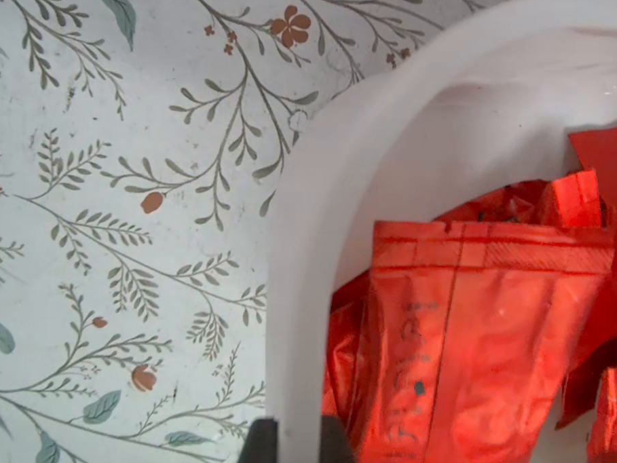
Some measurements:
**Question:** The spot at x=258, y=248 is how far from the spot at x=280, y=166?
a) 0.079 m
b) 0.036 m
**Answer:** b

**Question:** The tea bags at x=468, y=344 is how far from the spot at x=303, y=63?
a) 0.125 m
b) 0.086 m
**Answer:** a

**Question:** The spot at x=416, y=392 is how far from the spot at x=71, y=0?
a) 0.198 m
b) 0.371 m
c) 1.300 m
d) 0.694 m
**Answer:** a

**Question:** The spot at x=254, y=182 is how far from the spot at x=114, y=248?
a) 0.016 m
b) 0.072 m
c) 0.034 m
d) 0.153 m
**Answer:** b

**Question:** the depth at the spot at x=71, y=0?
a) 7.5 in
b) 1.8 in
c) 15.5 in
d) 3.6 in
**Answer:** a

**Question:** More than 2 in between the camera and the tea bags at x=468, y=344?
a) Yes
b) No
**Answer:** a

